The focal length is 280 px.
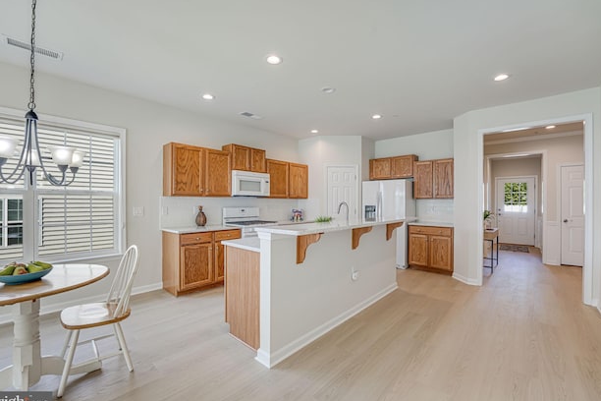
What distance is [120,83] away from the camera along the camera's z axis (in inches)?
131

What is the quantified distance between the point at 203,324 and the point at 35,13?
2.99 m

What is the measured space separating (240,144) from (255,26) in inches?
116

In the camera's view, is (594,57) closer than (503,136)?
Yes

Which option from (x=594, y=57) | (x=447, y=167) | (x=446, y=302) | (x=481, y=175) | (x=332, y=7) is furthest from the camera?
(x=447, y=167)

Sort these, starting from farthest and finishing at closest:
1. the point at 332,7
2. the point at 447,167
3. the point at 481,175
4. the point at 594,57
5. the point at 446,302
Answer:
the point at 447,167 > the point at 481,175 > the point at 446,302 > the point at 594,57 > the point at 332,7

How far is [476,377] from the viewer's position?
6.66 ft

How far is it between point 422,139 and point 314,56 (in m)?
3.92

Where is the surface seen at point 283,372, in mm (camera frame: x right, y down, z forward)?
(-131, 1306, 2070)

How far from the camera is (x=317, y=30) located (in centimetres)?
229

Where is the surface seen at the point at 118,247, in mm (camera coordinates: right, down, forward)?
(-2451, 629, 3683)

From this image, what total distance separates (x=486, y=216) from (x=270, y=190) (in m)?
4.15

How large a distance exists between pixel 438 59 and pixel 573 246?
5.47 m

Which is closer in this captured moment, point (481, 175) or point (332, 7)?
point (332, 7)

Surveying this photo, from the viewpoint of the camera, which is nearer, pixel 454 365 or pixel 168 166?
pixel 454 365

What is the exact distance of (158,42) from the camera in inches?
97.1

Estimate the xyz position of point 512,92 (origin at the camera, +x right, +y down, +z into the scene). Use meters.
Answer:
(2.72, -1.38, 3.58)

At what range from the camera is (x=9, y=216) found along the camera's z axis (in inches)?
115

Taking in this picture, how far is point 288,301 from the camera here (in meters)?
2.34

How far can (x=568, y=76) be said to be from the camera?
3.12 metres

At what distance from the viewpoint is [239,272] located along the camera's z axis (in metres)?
2.53

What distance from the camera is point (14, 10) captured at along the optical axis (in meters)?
2.06

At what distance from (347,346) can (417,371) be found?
59 cm
